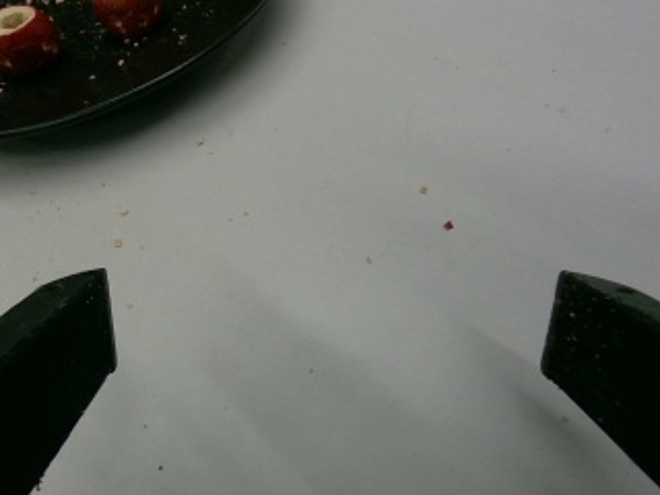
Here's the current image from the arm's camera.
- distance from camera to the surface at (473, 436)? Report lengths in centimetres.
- 10.7 cm
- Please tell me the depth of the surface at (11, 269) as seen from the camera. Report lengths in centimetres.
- 14.3 cm
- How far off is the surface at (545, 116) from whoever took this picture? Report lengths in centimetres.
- 16.0 cm
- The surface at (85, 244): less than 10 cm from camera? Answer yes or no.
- No
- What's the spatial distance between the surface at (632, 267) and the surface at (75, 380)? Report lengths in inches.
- 5.4 in
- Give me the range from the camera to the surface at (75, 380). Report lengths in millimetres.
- 72 mm
